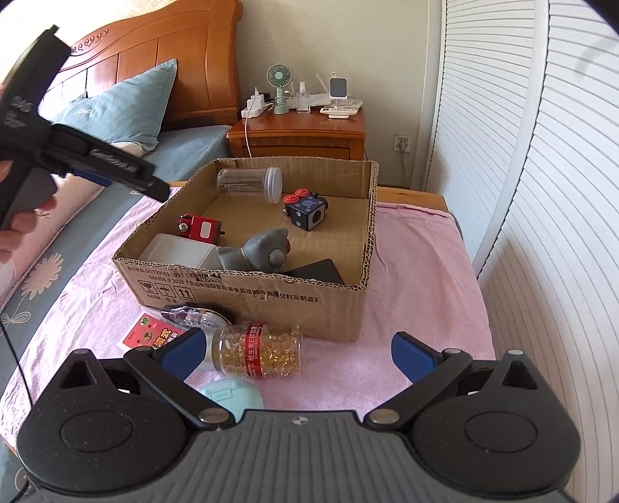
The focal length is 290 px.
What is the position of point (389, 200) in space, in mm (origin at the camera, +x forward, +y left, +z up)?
(430, -139, 102)

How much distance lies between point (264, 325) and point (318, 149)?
81.1cm

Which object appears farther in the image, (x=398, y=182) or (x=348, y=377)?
(x=398, y=182)

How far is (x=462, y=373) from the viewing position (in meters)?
0.073

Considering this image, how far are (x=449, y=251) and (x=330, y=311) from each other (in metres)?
0.210

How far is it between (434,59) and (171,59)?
110.2cm

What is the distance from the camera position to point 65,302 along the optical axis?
12.29 inches

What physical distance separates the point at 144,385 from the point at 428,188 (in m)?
1.374

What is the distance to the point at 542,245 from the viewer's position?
359mm

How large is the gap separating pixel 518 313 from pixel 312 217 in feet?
1.404

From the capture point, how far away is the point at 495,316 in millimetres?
514

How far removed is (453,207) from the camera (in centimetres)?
90.3

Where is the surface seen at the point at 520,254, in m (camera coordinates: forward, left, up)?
(0.434, -0.418, 0.023)

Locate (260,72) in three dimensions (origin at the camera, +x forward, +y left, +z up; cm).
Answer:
(103.9, 17.6, 84.1)

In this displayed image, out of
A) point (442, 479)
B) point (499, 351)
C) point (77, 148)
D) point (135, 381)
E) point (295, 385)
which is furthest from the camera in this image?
point (499, 351)

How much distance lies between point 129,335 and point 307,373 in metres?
0.192

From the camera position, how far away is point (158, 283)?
0.836ft

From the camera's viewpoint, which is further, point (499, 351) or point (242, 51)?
point (242, 51)

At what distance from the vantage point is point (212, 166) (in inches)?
16.38

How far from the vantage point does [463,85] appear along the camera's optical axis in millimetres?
697

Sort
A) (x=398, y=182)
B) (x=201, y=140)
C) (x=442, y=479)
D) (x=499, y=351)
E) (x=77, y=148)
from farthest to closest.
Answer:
(x=398, y=182) > (x=201, y=140) > (x=499, y=351) > (x=77, y=148) > (x=442, y=479)

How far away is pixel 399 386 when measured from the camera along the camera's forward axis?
22.4cm

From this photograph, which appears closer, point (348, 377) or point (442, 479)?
point (442, 479)
